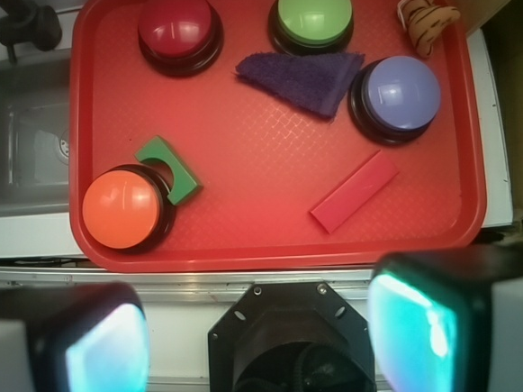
Does the small bright red block located at [354, 191] surpass 4 cm in width?
no

wondering how long the small bright red block located at [354, 191] is
(Unit: cm) Reply in plain English.
That's around 9.4 cm.

Guess how far the small bright red block located at [354, 191] is from the lens. (Unit: cm) Reply in plain English.
Estimated at 29.4 cm.

Tell me the distance between the red tray located at [257, 244] and the red button located at [175, 26]. (Unit: cm) Reply in plain English.
About 22.6 cm, straight-line.

